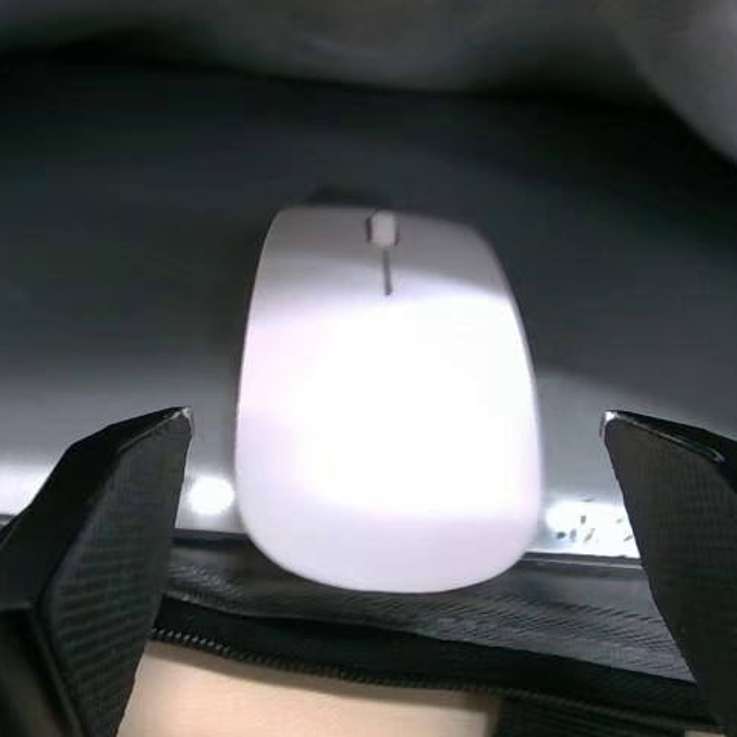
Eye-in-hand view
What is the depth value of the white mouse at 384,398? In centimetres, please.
About 11.4 cm from the camera.

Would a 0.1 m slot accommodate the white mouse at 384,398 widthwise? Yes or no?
Yes.

